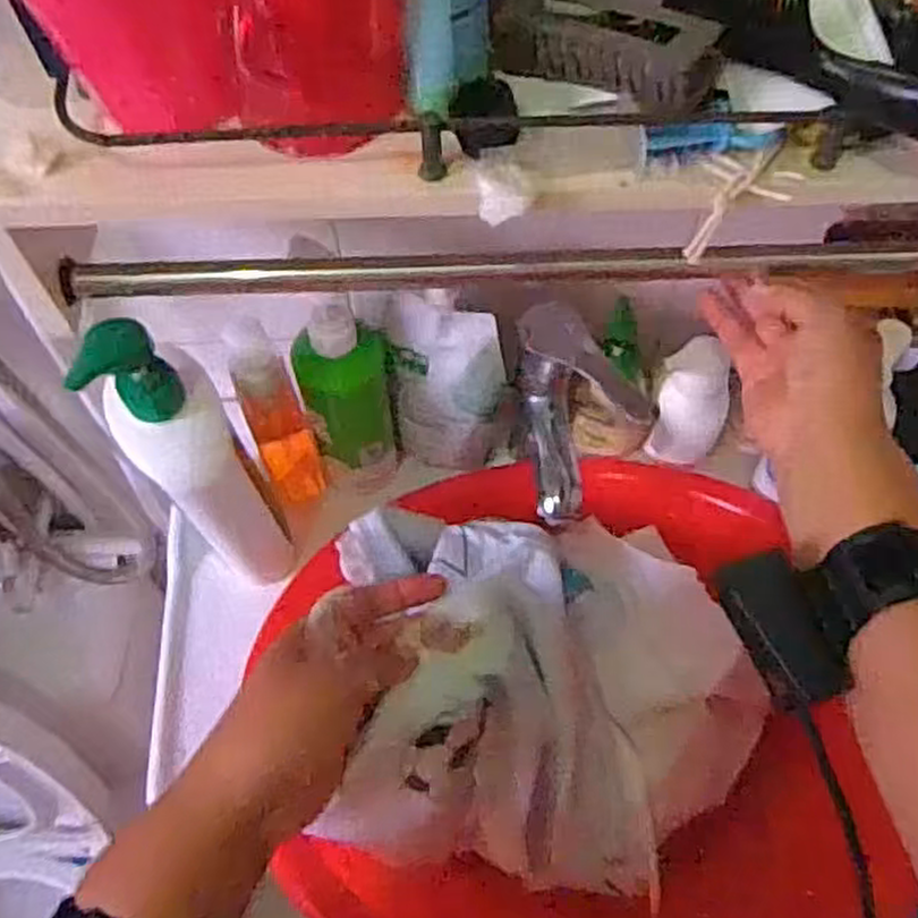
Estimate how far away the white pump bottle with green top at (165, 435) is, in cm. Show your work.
Opposite edges: (89, 326), (293, 564)
True size ≈ 20.5 cm
Size in pixels = √((293 − 89)² + (564 − 326)²) = 313 px
Focal length ≈ 850 px
Depth = focal length × true size / size in pixels = 850 × 20.5 / 313 = 55.7 cm
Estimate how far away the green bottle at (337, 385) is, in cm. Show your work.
Opposite edges: (332, 299), (351, 470)
True size ≈ 12.4 cm
Size in pixels = √((351 − 332)² + (470 − 299)²) = 172 px
Depth = focal length × true size / size in pixels = 850 × 12.4 / 172 = 61.3 cm
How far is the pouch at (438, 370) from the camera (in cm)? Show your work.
Opposite edges: (438, 290), (460, 471)
True size ≈ 13.3 cm
Size in pixels = √((460 − 438)² + (471 − 290)²) = 182 px
Depth = focal length × true size / size in pixels = 850 × 13.3 / 182 = 62.1 cm
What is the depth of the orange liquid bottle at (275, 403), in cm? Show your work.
Opposite edges: (239, 321), (308, 507)
True size ≈ 14.4 cm
Size in pixels = √((308 − 239)² + (507 − 321)²) = 198 px
Depth = focal length × true size / size in pixels = 850 × 14.4 / 198 = 61.8 cm
